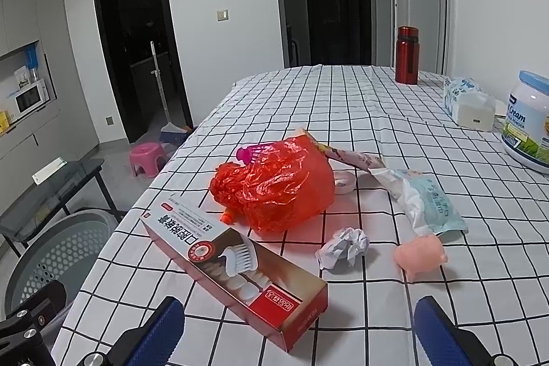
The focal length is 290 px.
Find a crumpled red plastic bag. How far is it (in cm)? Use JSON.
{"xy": [278, 188], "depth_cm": 25.4}
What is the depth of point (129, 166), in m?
2.178
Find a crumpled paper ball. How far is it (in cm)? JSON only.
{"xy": [341, 251], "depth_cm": 24.6}
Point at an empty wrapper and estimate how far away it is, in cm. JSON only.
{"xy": [418, 200], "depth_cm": 27.2}
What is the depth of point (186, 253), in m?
0.235
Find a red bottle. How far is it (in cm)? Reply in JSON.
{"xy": [406, 54], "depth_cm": 70.8}
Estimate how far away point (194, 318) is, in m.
0.226
